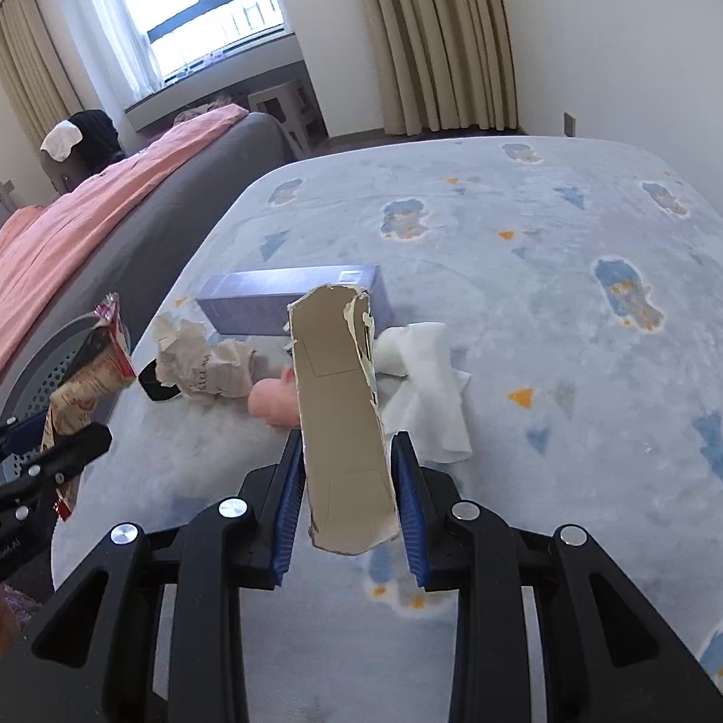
Q: Could you tell me the width of the torn medicine box located at [330, 324]? Roughly is fine. Use a full sentence.
A: In reality, the torn medicine box located at [330, 324] is 24 mm wide.
Q: The purple box located at [238, 302] from the torn medicine box located at [330, 324], distance? Roughly is fine. Use a full sentence.
A: The segment joining the purple box located at [238, 302] and the torn medicine box located at [330, 324] has a length of 178 mm.
Q: Compare the depth of the torn medicine box located at [330, 324] and the purple box located at [238, 302]. Which is farther? Use a full sentence.
A: Between the torn medicine box located at [330, 324] and the purple box located at [238, 302], the more distant from the lens is the purple box.
